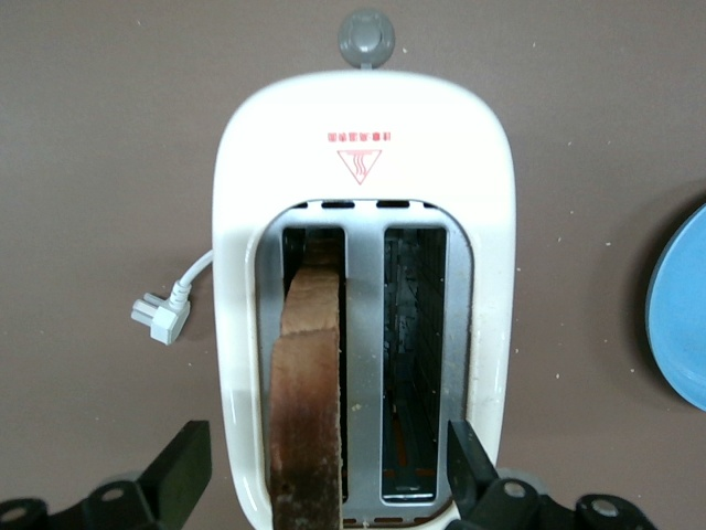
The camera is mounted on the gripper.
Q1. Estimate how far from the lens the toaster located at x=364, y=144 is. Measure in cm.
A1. 16.2 cm.

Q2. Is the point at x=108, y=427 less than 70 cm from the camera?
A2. Yes.

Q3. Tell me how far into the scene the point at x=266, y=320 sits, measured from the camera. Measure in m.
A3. 0.178 m.

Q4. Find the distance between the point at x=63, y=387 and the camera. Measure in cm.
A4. 35.5 cm.

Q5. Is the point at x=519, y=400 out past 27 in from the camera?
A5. No.

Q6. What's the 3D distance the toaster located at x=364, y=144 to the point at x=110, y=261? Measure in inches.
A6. 10.5 in.

